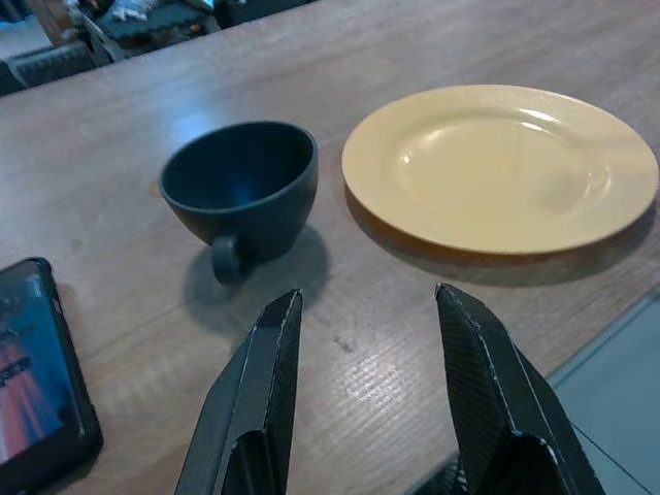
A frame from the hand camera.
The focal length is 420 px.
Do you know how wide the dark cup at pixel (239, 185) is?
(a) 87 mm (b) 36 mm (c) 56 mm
(a) 87 mm
